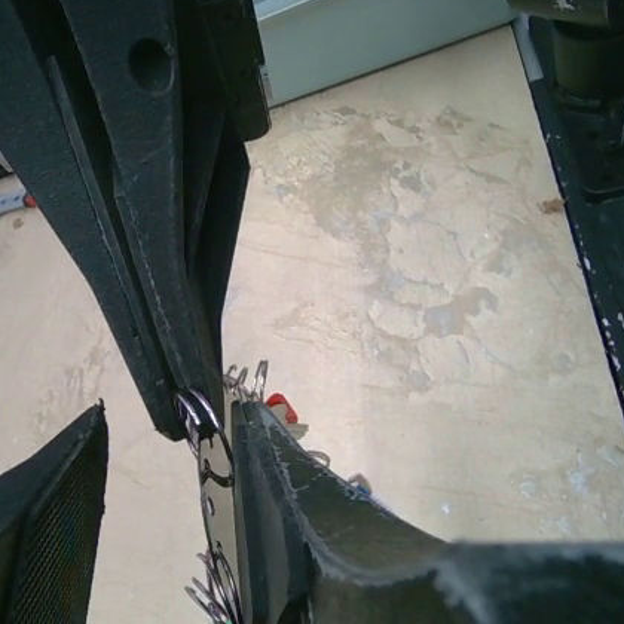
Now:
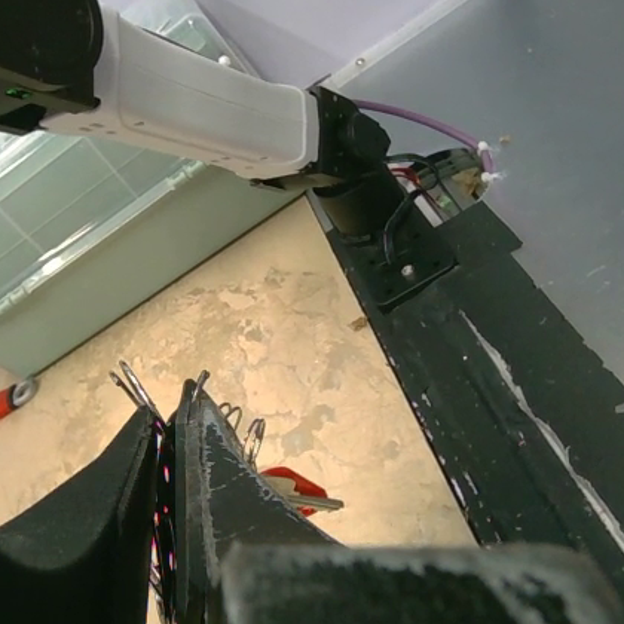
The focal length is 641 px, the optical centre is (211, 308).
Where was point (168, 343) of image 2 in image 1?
[300, 163]
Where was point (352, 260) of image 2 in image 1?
[563, 126]
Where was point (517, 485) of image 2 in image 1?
out of view
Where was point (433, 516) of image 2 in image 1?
[597, 452]
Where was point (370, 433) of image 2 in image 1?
[538, 337]
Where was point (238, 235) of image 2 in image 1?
[413, 55]
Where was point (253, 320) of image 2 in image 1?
[413, 164]
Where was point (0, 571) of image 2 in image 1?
on the gripper
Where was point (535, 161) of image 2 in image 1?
out of view
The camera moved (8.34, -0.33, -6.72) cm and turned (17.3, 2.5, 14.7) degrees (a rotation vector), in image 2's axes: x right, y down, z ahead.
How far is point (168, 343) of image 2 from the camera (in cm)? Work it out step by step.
In image 1: (300, 163)
Lens distortion: small
With the camera's turn undone = (300, 163) rotated by (-17.3, -2.5, -14.7) degrees = (256, 343)
Parallax in x = 256 - 168 = 88 px
Pixels from centre = 256 - 211 = 45 px
Depth = (focal length * move right - pixels from centre * move ahead) / parallax = (641 * 8.34 - 45 * (-6.72)) / 88 = (5345.94 - (-302.4)) / 88 = 5648.34 / 88 = 64.2 cm
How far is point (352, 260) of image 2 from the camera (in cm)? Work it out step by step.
In image 1: (563, 126)
Lens distortion: small
With the camera's turn undone = (563, 126) rotated by (-17.3, -2.5, -14.7) degrees = (480, 251)
Parallax in x = 480 - 352 = 128 px
Pixels from centre = 480 - 211 = 269 px
Depth = (focal length * move right - pixels from centre * move ahead) / parallax = (641 * 8.34 - 269 * (-6.72)) / 128 = (5345.94 - (-1807.68)) / 128 = 7153.62 / 128 = 55.9 cm
